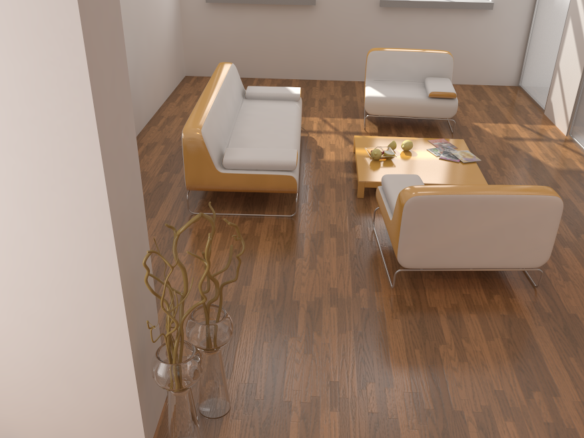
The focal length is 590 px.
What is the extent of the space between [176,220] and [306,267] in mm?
1109

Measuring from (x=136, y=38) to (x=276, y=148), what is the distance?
2.10 meters

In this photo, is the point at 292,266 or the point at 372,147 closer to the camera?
the point at 292,266

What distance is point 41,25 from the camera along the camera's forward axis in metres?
1.66

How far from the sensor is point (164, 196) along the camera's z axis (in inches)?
183

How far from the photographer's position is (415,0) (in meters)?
7.09

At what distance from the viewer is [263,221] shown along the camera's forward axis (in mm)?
4311

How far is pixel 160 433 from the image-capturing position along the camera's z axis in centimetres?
259

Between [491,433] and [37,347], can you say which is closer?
[37,347]

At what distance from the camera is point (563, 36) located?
20.3ft

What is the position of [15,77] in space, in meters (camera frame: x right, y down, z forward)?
(-0.81, -0.41, 1.73)

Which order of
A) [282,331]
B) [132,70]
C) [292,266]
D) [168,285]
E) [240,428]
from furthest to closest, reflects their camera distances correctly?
[132,70] > [292,266] > [282,331] > [240,428] > [168,285]

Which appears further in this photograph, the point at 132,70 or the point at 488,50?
the point at 488,50

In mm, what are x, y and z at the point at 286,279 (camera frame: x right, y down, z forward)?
(-33, 379, 3660)

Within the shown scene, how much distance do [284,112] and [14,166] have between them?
3675mm

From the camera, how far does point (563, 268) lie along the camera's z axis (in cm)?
383

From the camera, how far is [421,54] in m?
6.27

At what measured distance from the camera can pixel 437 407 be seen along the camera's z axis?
9.03 feet

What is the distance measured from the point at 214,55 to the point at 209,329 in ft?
19.1

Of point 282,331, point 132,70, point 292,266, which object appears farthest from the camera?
point 132,70

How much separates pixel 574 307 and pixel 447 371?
1.03 meters

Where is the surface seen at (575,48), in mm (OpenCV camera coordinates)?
(2796, -1687, 5884)

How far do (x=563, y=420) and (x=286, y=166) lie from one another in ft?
7.82
